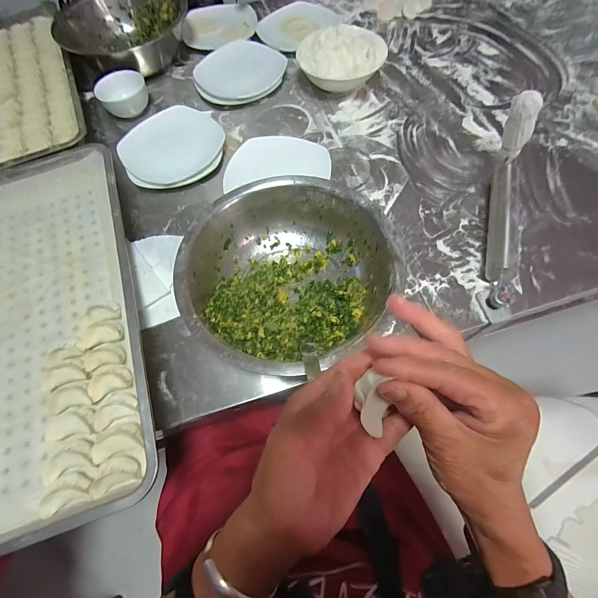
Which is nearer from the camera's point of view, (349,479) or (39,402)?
(349,479)

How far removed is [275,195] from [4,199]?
0.509 metres

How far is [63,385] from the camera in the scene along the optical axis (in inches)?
15.58

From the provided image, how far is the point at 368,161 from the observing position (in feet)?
1.913

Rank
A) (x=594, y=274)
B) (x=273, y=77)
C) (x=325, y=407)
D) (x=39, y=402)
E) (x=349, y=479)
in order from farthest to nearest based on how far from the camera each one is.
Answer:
(x=273, y=77)
(x=594, y=274)
(x=39, y=402)
(x=349, y=479)
(x=325, y=407)

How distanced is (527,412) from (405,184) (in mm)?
464

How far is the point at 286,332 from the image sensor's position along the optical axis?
0.399 m

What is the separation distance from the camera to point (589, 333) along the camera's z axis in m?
1.178

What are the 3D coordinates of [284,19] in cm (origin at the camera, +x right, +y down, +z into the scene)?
(-3.8, -67.2, 78.8)

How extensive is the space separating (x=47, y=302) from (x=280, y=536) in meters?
0.510

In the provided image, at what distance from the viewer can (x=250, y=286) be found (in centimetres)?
43.4

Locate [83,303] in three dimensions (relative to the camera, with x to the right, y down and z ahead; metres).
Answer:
(-0.338, 0.009, 0.472)

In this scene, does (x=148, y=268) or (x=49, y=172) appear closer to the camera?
(x=148, y=268)

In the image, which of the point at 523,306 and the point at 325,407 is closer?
the point at 325,407

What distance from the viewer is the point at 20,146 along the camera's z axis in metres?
0.606

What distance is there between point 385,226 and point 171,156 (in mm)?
440

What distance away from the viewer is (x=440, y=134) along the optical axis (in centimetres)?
60.8

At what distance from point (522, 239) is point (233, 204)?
0.448 metres

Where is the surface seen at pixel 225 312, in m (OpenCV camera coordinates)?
(-0.097, 0.020, 0.397)

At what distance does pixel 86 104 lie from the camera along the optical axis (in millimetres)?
705

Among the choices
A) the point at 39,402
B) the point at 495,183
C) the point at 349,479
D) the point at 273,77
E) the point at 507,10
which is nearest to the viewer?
the point at 349,479

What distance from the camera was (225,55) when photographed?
0.692 m

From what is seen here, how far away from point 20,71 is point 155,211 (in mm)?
572
